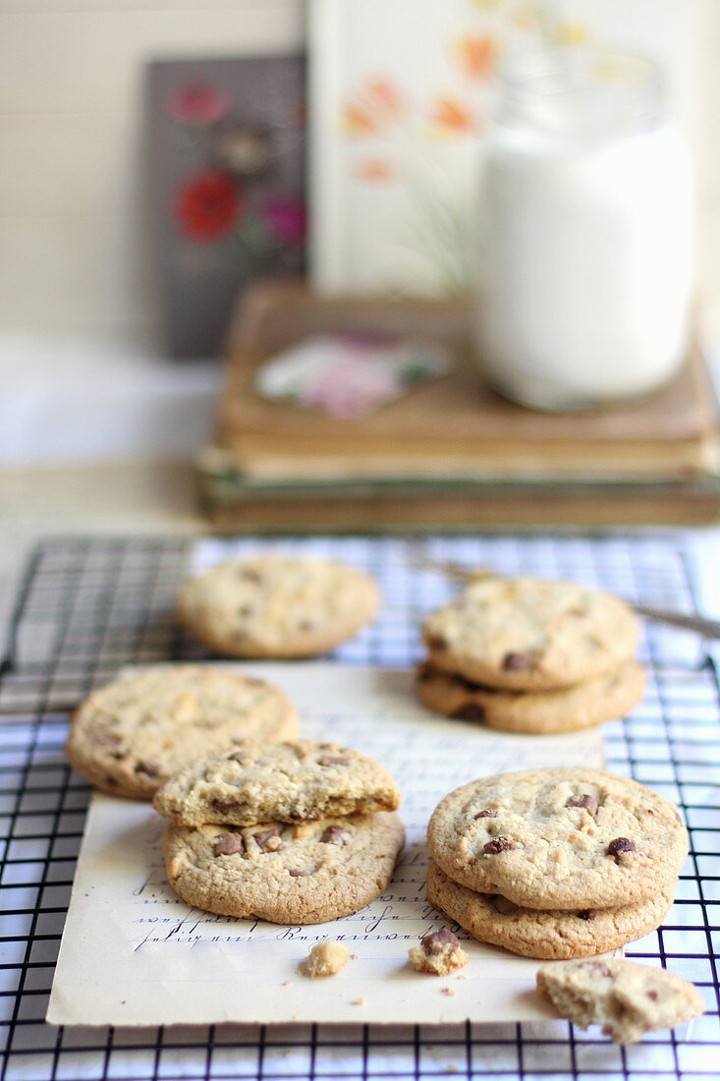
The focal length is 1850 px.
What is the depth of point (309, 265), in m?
0.893
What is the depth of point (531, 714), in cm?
58.0
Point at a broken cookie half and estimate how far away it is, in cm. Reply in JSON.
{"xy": [620, 995], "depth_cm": 48.3}
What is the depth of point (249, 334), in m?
0.807
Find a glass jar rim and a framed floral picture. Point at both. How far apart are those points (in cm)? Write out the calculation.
Glass jar rim: pixel (581, 90), depth ≈ 71.1 cm
Framed floral picture: pixel (224, 186), depth ≈ 87.5 cm
Difference in the image plane ≈ 14.9 cm
Depth difference = 87.5 − 71.1 = 16.4 cm
Straight-line distance = √(difference in the image plane² + depth difference²) = √(14.9² + 16.4²) = 22.2 cm
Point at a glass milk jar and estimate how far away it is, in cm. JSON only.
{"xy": [582, 234], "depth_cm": 70.0}
